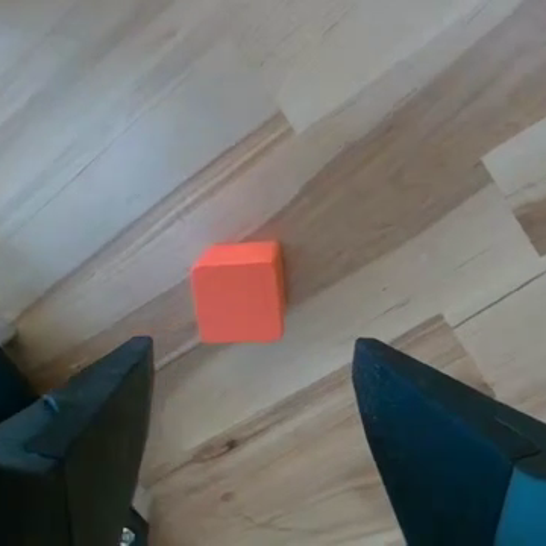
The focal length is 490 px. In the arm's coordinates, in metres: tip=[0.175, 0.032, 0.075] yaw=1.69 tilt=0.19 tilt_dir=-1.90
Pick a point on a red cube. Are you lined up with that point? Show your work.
Red cube: at (238, 291)
Where the gripper would land: (278, 285)
Offset right in the image ≈ -0.013 m
Offset up in the image ≈ -0.002 m
Image right, in the arm's axes = (cos(yaw), sin(yaw)) = (cos(1.69), sin(1.69)) = (-0.119, 0.993)
Image up, in the arm's axes = (-sin(yaw), cos(yaw)) = (-0.993, -0.119)
Move = offset right × image right + offset up × image up = -0.013 × (-0.119, 0.993) + (-0.002) × (-0.993, -0.119) = (0.004, -0.013) m
Goal = tip + move = (0.175, 0.032) + (0.004, -0.013) = (0.179, 0.019) m
Distance to move = √(0.004² + (-0.013)²) = 0.014 m
Lined up (within 0.02 m)? 0.014 < 0.02, so yes
